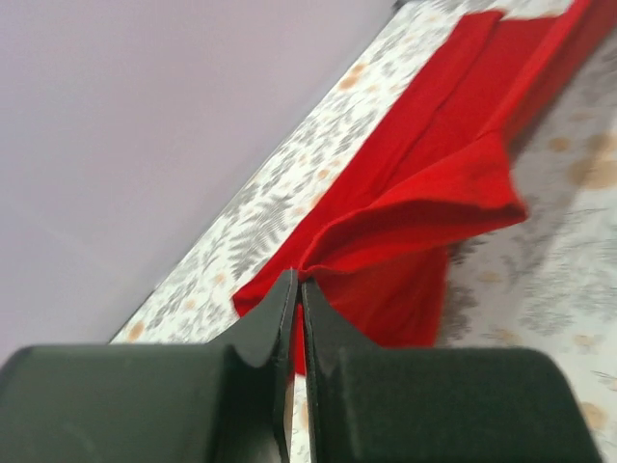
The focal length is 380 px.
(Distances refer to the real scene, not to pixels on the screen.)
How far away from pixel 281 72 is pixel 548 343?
58.3cm

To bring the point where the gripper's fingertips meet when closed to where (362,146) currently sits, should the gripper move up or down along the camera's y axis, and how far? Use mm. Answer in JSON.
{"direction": "up", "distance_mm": 151}

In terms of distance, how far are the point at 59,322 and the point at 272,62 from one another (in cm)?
54.8

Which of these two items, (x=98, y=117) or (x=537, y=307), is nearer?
(x=537, y=307)

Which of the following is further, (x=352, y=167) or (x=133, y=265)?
(x=133, y=265)

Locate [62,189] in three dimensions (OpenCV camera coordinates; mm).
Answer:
(-328, -62, 514)

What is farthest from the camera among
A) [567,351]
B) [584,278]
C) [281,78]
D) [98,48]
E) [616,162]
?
[281,78]

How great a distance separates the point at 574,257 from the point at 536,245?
0.106 feet

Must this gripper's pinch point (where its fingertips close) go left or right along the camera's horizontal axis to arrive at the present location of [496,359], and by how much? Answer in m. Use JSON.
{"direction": "right", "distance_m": 0.018}

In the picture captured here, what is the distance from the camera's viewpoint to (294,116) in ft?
2.39

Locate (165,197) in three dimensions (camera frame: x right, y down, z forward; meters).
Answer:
(-0.221, -0.062, 0.616)

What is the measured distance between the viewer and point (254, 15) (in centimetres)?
61.2

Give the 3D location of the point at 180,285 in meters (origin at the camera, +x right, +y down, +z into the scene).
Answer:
(-0.190, 0.080, 0.597)

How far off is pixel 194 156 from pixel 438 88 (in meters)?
0.40

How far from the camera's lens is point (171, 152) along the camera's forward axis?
59.8 centimetres

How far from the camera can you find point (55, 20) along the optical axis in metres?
0.45

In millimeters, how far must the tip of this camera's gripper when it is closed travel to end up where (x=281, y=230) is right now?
412

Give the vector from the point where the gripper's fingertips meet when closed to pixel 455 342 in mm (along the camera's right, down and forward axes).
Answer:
(145, 82, 199)

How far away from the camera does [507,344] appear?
32.7cm

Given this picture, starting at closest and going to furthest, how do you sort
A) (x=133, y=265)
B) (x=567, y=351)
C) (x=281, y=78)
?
(x=567, y=351) < (x=133, y=265) < (x=281, y=78)

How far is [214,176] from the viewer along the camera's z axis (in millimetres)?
662

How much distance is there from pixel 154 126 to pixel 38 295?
0.976 ft

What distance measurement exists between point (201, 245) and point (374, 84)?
413 mm

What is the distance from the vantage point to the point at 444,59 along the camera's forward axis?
0.60m

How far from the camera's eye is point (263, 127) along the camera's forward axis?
0.69 m

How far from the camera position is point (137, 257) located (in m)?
0.62

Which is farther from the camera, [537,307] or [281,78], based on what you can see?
[281,78]
